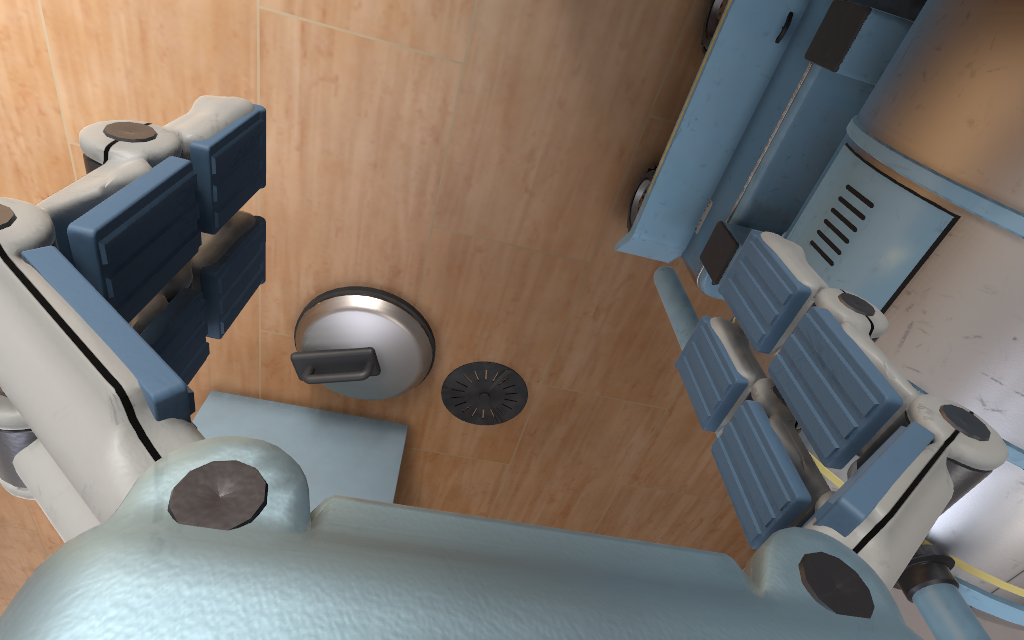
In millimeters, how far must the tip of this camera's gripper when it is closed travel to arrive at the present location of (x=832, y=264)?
429

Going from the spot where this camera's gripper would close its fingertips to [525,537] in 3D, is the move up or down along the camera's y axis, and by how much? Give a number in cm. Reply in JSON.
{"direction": "down", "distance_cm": 4.0}

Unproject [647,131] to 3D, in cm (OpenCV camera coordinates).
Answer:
(21.9, -30.5, 90.2)

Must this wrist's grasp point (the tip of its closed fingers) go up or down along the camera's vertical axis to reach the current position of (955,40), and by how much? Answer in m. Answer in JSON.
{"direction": "up", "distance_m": 0.184}

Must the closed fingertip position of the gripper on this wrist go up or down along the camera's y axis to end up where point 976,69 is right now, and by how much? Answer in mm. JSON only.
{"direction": "up", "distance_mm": 154}

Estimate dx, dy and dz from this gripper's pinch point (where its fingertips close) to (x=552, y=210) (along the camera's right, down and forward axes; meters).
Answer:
(0.074, -0.176, 0.835)

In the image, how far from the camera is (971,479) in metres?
0.09

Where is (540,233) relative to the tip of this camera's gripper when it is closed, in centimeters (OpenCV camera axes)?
(5.4, -13.9, 86.2)

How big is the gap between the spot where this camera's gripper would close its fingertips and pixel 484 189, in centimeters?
83.9

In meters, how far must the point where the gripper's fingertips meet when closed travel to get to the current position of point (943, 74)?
0.44

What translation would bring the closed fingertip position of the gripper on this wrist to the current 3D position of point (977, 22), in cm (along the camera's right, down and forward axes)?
(32.6, -18.9, 23.9)

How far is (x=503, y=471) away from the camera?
140.5cm

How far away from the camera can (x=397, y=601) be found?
0.04m

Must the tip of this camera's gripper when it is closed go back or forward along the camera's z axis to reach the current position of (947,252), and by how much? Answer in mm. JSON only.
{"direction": "forward", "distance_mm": 246}

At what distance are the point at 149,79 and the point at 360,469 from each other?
79.1 cm

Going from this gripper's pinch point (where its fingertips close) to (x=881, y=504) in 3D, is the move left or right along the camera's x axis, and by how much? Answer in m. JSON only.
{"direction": "right", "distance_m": 0.051}

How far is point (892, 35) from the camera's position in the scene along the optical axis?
1.772 feet

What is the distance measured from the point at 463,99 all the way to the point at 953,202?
67.1 cm

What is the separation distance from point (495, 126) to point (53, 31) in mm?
657

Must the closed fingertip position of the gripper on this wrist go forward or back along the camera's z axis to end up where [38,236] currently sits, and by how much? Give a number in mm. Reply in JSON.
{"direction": "back", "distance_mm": 77}
